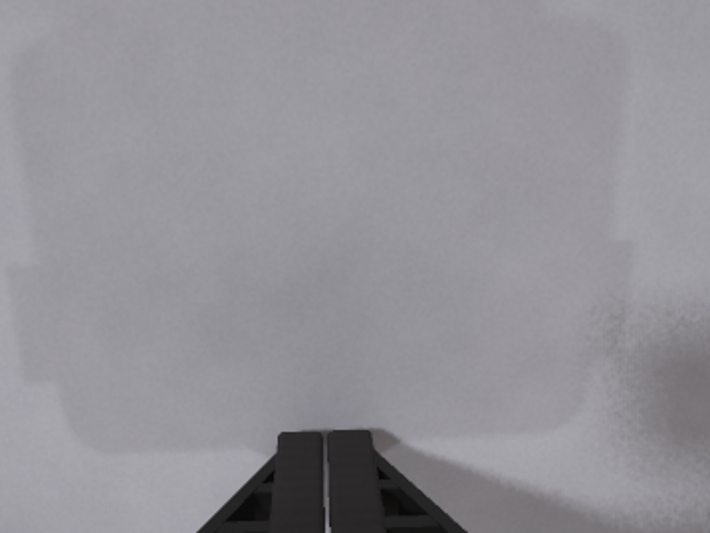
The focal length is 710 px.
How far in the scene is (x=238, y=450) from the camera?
0.123 m

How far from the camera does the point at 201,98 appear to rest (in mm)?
107

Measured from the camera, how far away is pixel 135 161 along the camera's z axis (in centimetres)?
10.9

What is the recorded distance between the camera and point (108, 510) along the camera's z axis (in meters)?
0.124

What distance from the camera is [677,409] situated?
5.02 inches
